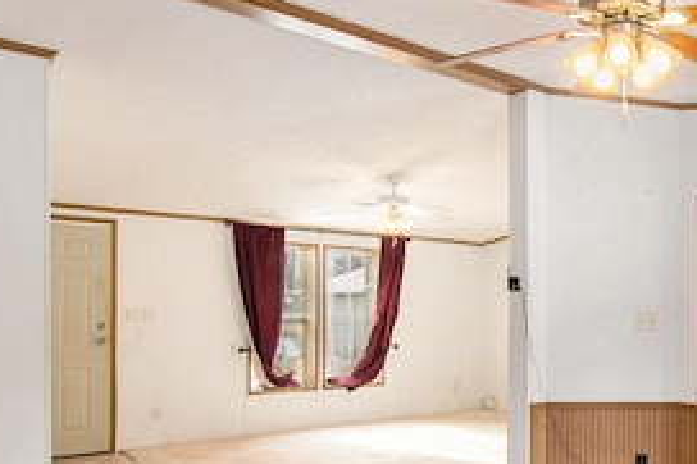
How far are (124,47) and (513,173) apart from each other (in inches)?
81.5

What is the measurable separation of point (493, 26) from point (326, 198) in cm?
409

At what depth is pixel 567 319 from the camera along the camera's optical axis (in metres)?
4.13

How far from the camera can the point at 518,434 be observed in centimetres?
409

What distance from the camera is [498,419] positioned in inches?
324

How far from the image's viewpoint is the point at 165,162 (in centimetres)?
598

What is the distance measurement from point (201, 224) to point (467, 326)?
3543mm

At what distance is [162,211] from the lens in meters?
7.56

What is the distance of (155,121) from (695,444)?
153 inches

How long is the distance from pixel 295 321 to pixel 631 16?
258 inches

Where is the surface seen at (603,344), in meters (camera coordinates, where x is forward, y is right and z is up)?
(4.11, 1.55, -0.68)

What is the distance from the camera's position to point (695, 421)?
3843 millimetres

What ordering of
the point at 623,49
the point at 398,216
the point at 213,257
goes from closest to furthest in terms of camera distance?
the point at 623,49, the point at 398,216, the point at 213,257

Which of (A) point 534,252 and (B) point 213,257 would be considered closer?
(A) point 534,252

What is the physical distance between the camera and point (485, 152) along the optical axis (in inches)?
218

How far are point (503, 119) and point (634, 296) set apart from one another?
148 centimetres

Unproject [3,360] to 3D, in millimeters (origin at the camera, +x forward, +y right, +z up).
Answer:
(3957, -1591, -653)

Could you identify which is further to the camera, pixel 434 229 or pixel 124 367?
pixel 434 229

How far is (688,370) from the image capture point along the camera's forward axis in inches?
154

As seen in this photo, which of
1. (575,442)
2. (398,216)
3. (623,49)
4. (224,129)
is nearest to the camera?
(623,49)

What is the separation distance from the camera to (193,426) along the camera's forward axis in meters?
7.56

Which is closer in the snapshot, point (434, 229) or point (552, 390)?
point (552, 390)

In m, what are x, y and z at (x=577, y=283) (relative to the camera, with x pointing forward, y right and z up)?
(4.16, 1.39, -0.30)
